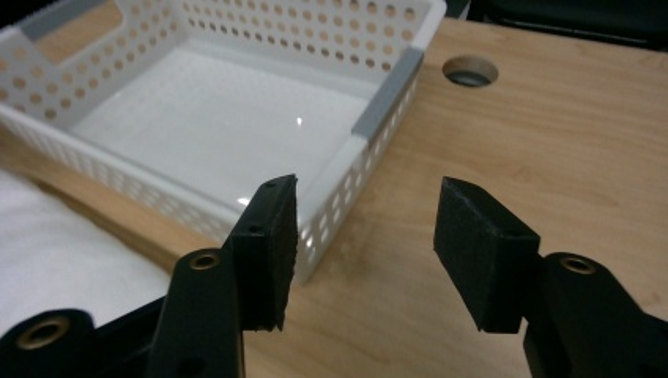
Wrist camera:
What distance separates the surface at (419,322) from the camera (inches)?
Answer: ~7.4 in
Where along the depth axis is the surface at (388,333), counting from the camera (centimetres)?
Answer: ~18.6 cm
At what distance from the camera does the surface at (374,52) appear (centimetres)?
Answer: ~28.5 cm
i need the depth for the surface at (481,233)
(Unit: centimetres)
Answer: ~7.7 cm
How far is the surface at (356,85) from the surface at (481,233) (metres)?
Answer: ~0.253 m
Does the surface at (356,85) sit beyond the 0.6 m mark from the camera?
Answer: no
